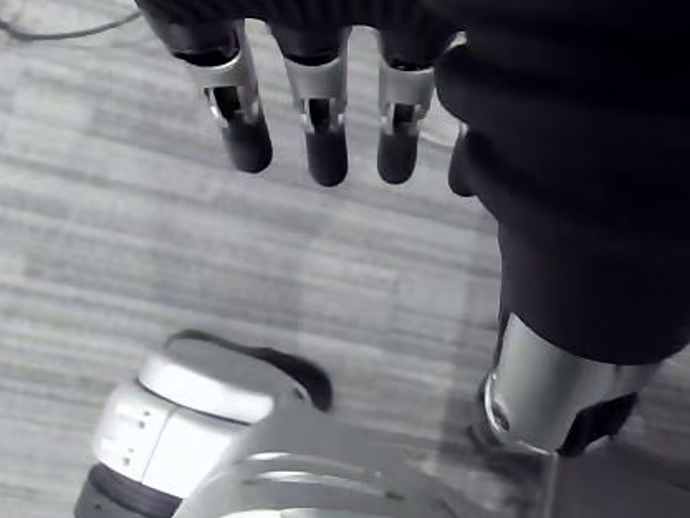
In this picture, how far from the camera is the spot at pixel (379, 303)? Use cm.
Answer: 61.5
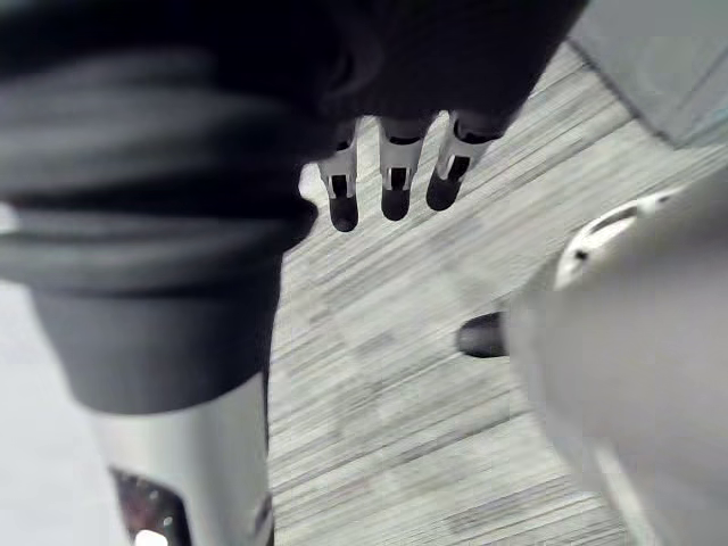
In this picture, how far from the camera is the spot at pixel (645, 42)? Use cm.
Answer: 41.8
